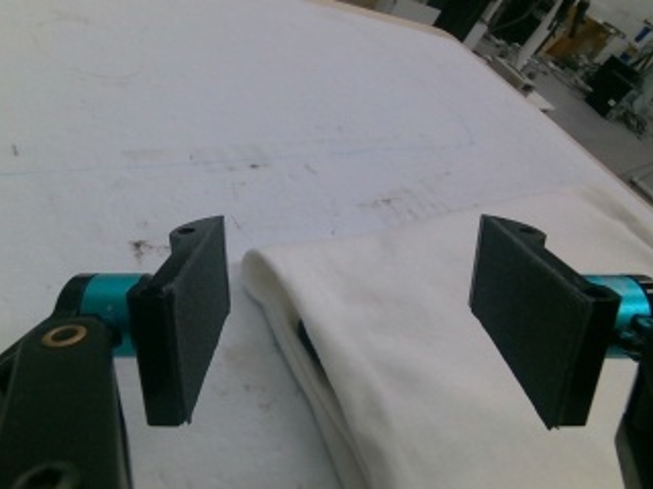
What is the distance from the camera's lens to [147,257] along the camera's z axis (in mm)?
149

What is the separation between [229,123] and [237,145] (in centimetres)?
1.8

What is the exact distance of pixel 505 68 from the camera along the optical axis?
2689mm

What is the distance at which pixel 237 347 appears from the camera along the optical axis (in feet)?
0.468

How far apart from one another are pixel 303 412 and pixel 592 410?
142 mm

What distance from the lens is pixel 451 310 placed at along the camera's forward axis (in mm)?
204

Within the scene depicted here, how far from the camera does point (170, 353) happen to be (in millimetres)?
71

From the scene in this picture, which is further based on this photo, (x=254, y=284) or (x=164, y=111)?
(x=164, y=111)

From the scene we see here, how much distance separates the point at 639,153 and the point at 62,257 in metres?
4.194

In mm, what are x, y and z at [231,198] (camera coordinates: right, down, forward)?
(-41, -20, 188)

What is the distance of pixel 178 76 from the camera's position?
23.1 cm

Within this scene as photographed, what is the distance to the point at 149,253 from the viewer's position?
0.496ft

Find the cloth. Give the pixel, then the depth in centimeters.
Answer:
[451, 337], 19.3 centimeters

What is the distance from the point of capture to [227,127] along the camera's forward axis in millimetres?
221

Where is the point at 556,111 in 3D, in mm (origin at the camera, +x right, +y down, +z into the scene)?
(1639, -957, 3206)

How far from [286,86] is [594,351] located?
0.247 m

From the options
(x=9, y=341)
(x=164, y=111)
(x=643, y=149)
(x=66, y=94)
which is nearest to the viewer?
(x=9, y=341)

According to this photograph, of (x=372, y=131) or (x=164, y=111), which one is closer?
(x=164, y=111)
